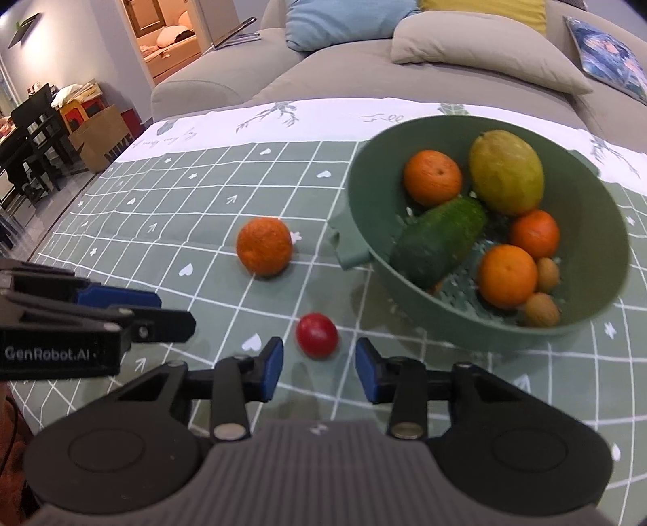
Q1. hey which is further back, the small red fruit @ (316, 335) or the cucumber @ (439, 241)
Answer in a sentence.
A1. That would be the small red fruit.

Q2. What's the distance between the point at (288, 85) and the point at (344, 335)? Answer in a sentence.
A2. It comes to 567 mm.

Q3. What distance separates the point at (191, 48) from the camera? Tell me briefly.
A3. 2548 mm or so.

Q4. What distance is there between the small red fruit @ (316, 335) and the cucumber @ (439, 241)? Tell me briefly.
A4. Roughly 94 mm.

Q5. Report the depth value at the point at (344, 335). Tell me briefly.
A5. Roughly 205 mm from the viewpoint.

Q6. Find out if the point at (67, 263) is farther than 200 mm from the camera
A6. yes

